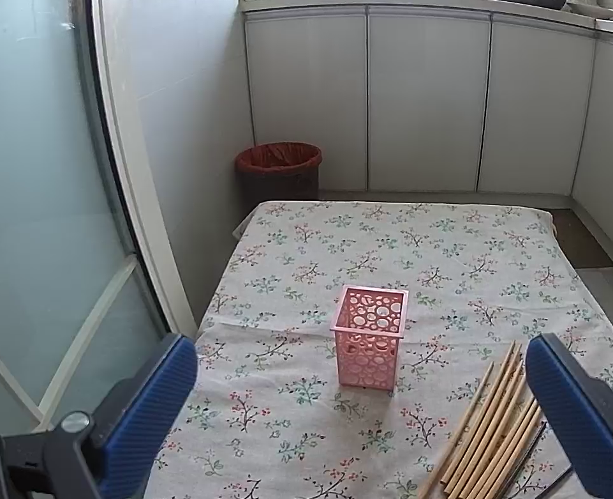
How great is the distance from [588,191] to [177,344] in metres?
1.456

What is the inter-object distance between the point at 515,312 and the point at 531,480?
27.1cm

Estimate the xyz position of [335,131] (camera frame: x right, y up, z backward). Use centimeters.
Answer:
(9.3, 39.2, -126.6)

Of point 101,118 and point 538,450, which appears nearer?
point 538,450

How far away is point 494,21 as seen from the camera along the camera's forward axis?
972 mm

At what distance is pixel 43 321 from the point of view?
0.311 meters

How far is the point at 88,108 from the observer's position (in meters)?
0.371

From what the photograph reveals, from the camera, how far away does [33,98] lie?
28.2cm

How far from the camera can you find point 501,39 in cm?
100.1

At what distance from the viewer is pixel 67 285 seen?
1.165ft

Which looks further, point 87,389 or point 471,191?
point 471,191

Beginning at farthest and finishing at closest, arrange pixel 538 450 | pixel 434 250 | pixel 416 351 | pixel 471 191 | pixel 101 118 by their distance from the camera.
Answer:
pixel 471 191, pixel 434 250, pixel 416 351, pixel 101 118, pixel 538 450

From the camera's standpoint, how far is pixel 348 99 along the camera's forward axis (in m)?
1.200

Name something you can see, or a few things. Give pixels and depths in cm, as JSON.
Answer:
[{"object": "red-lined bin", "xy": [277, 169], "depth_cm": 105.9}, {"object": "pink basket", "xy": [370, 346], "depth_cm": 40.4}]

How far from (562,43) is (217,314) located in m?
1.288

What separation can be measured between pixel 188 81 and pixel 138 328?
58.2 cm

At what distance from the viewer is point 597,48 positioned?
918mm

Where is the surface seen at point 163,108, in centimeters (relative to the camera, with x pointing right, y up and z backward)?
(-29.8, 27.7, -72.7)
